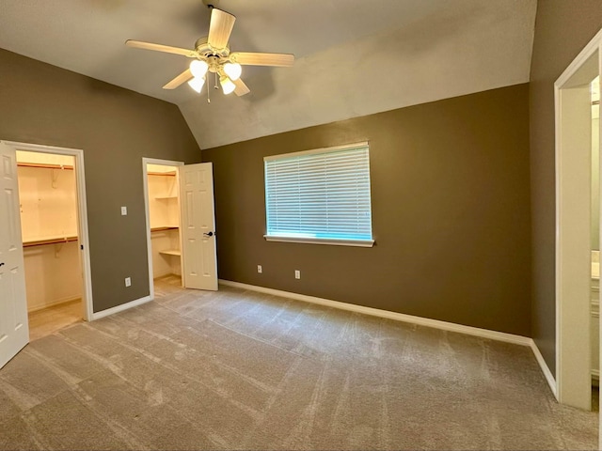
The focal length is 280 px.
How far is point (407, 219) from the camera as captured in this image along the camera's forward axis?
3.15m

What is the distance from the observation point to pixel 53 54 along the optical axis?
286 cm

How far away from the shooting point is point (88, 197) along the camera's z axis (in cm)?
344

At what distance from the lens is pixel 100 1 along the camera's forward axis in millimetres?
2150

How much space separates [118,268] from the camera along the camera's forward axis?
3.75m

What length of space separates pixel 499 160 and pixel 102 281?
15.5 feet

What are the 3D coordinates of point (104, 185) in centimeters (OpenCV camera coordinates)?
(-254, -52, 361)

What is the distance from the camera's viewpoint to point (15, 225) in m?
2.77

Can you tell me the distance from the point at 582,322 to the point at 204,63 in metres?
3.16

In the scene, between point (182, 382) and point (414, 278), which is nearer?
point (182, 382)

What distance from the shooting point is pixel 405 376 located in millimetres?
2199

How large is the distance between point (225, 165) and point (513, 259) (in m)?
4.08

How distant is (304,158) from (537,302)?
293cm

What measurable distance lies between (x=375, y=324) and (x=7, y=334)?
3.61 meters

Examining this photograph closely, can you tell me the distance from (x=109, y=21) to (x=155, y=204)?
3.59 m

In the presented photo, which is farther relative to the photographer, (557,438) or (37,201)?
(37,201)

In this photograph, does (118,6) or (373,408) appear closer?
(373,408)

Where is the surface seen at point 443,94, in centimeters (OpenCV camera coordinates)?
(144, -132, 281)

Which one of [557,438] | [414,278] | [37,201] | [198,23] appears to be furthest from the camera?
[37,201]

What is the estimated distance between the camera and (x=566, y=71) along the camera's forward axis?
1655 millimetres

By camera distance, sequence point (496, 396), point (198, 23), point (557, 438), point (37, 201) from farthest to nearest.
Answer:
1. point (37, 201)
2. point (198, 23)
3. point (496, 396)
4. point (557, 438)

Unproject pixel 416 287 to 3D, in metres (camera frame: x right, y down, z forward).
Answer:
(1.30, 0.70, 3.14)

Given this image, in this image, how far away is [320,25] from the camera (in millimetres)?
2514
